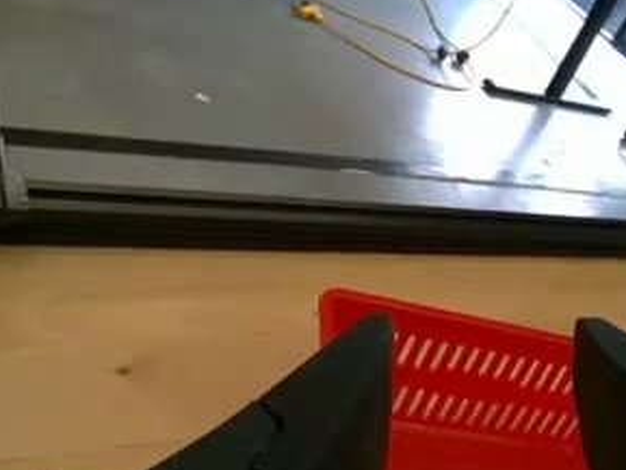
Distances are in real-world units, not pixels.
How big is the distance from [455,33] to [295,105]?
54.05 inches

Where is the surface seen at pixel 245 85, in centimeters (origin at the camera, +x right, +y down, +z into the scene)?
(-20.5, -47.5, 227.5)

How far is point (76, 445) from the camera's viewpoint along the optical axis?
0.25m

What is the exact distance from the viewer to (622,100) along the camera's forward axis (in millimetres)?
3386

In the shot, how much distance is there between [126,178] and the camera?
174.9cm

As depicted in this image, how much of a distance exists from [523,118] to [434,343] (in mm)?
2739

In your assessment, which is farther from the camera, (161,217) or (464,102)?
(464,102)

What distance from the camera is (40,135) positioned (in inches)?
69.89

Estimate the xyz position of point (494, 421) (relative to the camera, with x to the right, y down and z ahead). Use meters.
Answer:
(0.079, 0.080, 0.295)

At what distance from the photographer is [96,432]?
256mm

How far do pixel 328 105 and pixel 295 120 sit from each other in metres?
0.20

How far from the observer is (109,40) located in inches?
87.36

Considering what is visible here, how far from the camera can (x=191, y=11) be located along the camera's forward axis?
254.8 cm

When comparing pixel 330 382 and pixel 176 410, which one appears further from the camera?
pixel 176 410

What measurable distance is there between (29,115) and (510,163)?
154.8 cm

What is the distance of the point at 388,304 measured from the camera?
0.26 meters

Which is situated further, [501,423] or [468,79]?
[468,79]

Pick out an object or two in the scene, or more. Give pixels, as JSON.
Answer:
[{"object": "red mesh basket", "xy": [473, 455]}]
